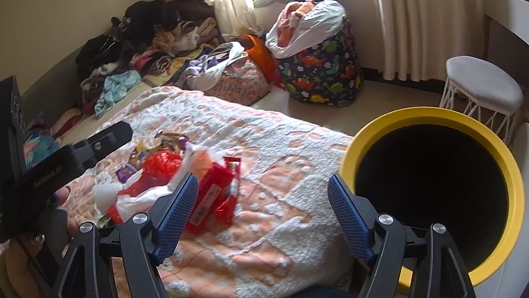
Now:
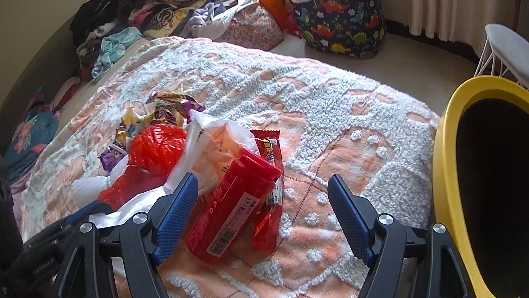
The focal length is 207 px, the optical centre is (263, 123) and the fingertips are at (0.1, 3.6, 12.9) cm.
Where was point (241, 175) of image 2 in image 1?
[212, 175]
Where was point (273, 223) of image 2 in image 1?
[231, 208]
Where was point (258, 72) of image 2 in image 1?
[233, 121]
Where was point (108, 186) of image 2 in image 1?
[125, 188]
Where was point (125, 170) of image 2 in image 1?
[139, 178]
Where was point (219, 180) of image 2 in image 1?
[200, 178]
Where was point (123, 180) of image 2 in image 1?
[138, 184]
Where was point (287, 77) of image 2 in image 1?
[252, 125]
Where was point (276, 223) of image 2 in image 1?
[233, 208]
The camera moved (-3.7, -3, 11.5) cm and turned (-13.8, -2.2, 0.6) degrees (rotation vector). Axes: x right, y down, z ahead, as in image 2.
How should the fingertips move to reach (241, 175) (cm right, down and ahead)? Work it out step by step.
Match in image 1: (212, 175)
Lens distortion: too large to triangulate
Depth ≈ 13.0 cm
Right of the camera = (x − centre x) × depth ÷ focal length = (241 − 263) × 13.0 ÷ 207 = -1.4 cm
Down from the camera = (y − centre y) × depth ÷ focal length = (175 − 123) × 13.0 ÷ 207 = 3.3 cm
From the fingertips = (right, down, depth) − fingertips = (-1.4, 3.3, 13.0) − (0.1, 3.6, 12.9) = (-1.5, -0.3, 0.1) cm
Is that point where the fingertips would close? yes
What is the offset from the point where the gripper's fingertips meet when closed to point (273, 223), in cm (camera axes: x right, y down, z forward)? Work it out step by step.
Match in image 1: (231, 208)
Lens distortion: small
Without the rotation = (231, 208) rotated by (13.8, 2.2, -0.6) degrees = (242, 154)
Disparity in y = 154 − 223 = -69 px
Pixels from centre = 154 − 123 = 31 px
Depth = (focal length × move down − pixels from centre × move ahead) ÷ disparity = (207 × (-3) − 31 × 11.5) ÷ (-69) = (-621 − 356.5) ÷ (-69) = -977.5 ÷ (-69) = 14.2 cm
Right of the camera ≈ 0.8 cm
Down from the camera ≈ 7.5 cm
From the fingertips = (right, down, depth) − fingertips = (0.8, 7.5, 14.2) − (0.1, 3.6, 12.9) = (0.7, 3.9, 1.3) cm
Is that point where the fingertips would close? no
